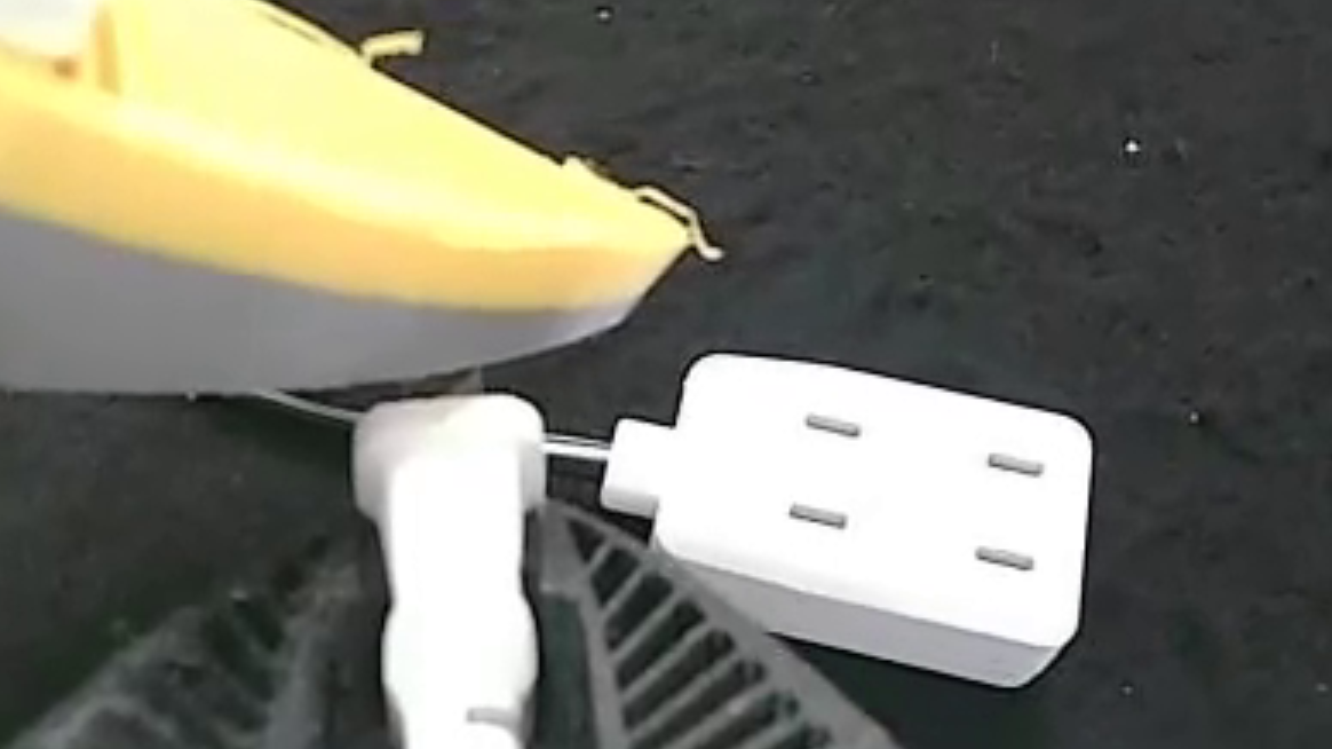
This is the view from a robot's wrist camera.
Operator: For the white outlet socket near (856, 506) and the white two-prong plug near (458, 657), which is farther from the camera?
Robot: The white outlet socket.
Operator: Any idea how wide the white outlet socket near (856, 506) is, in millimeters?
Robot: Approximately 32 millimeters.
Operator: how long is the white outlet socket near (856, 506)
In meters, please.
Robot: Approximately 0.057 meters.
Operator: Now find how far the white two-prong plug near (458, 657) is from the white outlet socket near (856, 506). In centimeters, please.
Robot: Approximately 8.1 centimeters.
